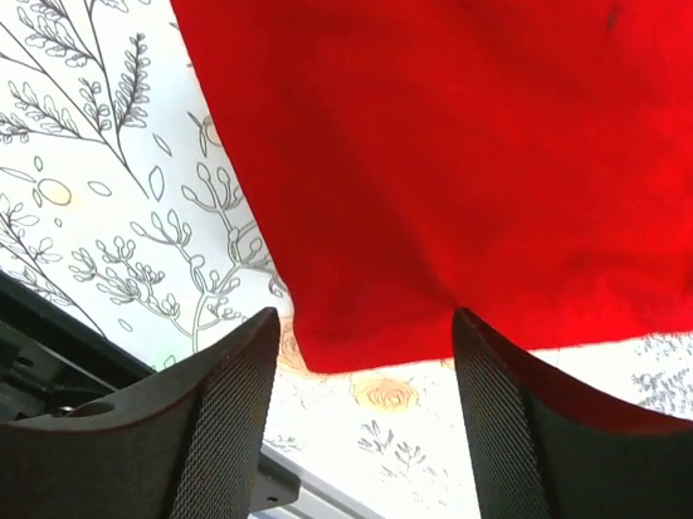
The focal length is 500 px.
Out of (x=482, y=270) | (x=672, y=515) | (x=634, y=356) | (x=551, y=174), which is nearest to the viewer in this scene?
(x=672, y=515)

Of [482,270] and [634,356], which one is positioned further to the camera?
[634,356]

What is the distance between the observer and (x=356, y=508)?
28.4 centimetres

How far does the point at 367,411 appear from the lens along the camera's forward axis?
21.2 cm

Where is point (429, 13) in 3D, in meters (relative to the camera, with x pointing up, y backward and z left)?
(0.052, -0.102, -0.018)

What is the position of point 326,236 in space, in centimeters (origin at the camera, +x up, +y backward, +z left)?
(0.7, -14.6, 0.6)

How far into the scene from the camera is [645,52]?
4.05 inches

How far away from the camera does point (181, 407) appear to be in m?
0.08

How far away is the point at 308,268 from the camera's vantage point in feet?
0.50

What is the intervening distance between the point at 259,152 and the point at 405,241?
1.90 inches

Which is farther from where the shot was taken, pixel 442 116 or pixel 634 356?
pixel 634 356

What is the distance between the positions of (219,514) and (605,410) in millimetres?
70

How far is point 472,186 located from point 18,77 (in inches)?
4.54

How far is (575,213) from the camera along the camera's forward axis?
13.2 centimetres

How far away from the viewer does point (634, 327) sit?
161 mm

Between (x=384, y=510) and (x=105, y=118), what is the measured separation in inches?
9.99

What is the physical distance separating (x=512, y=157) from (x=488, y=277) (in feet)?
0.14

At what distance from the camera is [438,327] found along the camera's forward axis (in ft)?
0.55

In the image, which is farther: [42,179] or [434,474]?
[434,474]

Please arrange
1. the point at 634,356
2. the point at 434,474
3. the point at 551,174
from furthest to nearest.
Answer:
the point at 434,474 > the point at 634,356 > the point at 551,174

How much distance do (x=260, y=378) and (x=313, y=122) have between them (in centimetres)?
6.5

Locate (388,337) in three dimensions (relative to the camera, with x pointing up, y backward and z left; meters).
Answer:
(-0.027, -0.173, -0.015)

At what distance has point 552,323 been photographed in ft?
0.53
